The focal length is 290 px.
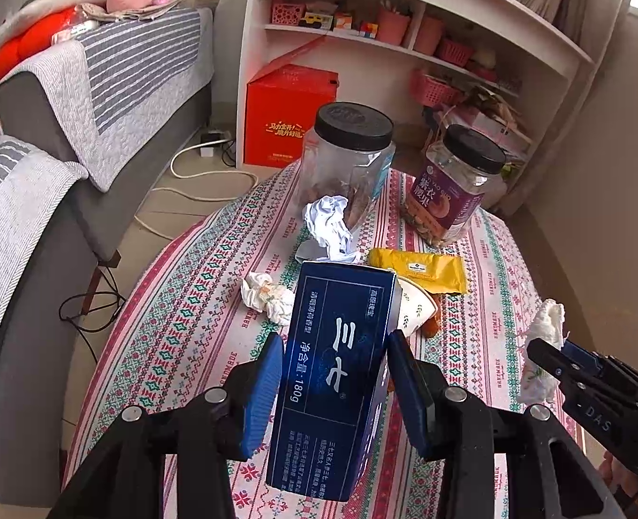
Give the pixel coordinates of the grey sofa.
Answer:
(34, 201)

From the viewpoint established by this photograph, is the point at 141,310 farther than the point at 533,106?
No

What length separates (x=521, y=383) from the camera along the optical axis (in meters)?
0.183

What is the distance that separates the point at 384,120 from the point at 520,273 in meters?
0.338

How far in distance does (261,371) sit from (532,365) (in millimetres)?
212

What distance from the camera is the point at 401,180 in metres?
0.504

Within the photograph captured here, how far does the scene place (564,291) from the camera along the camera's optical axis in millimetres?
718

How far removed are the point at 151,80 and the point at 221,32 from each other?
48.5 centimetres

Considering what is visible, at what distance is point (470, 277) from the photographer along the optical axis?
15.35 inches

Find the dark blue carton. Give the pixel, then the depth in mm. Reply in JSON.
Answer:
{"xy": [335, 376], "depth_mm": 112}

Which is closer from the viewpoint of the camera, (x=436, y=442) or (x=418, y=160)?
(x=436, y=442)

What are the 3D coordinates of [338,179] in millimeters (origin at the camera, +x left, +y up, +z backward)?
(-22, 92, -329)

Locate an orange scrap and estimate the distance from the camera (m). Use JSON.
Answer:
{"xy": [431, 324], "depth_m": 0.316}

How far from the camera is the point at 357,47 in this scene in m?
0.908

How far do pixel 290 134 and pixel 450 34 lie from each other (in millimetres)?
723

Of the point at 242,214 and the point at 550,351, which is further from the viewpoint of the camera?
the point at 242,214

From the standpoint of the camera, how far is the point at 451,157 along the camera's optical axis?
1.101 feet

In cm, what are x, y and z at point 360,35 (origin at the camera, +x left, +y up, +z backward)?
(-12.6, 76.8, -77.6)

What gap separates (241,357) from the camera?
27.6cm

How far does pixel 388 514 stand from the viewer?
189 mm
